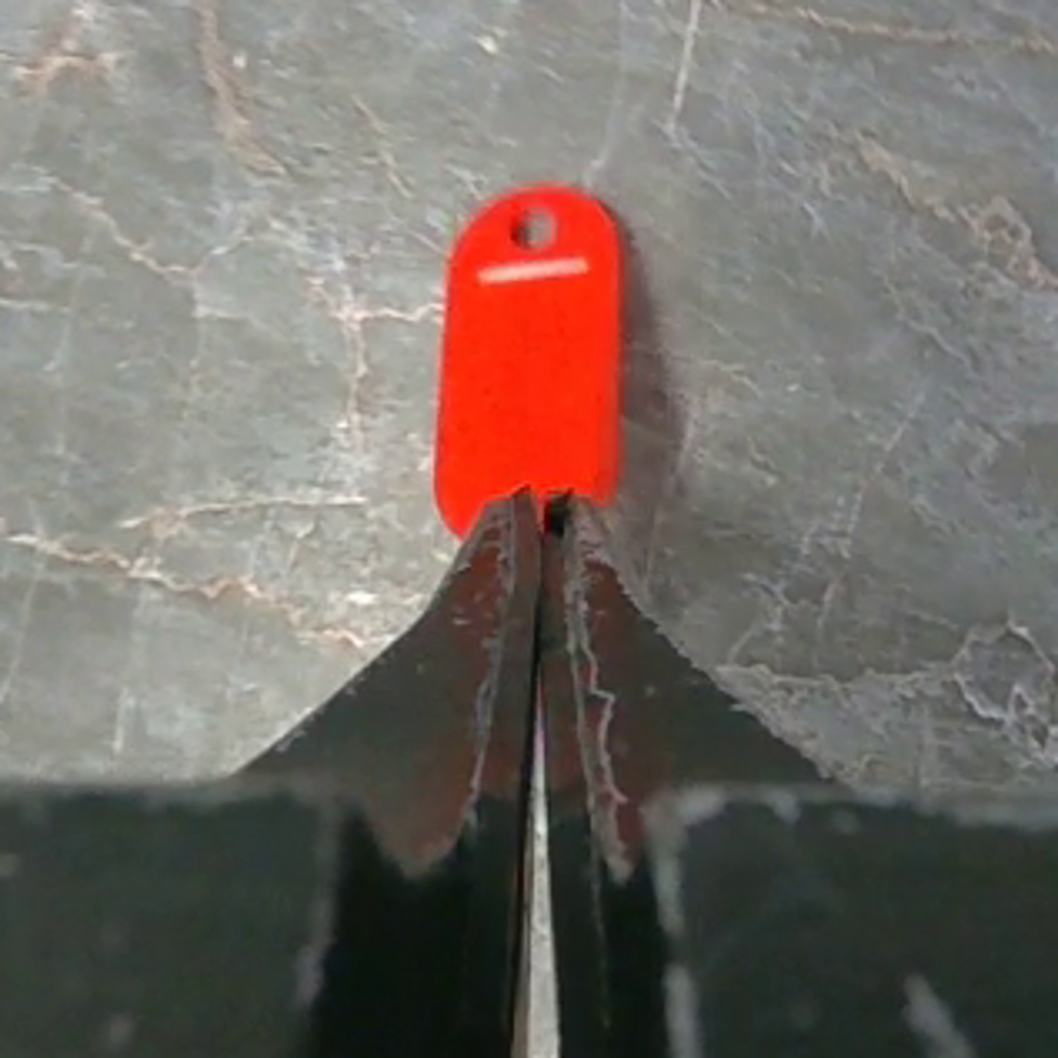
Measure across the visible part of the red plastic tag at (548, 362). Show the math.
True size: about 2.1 cm
Edges: (442, 362), (619, 362)
Apparent size = 619 - 442 = 177 px
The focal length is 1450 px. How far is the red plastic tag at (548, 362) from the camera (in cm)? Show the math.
Depth = focal length * true size / apparent size = 1450 * 2.1 / 177 = 17.2 cm
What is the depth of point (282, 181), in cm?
19.5
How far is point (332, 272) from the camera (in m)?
0.192
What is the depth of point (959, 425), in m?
0.167
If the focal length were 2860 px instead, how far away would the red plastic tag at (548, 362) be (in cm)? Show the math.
Depth = focal length * true size / apparent size = 2860 * 2.1 / 177 = 33.9 cm
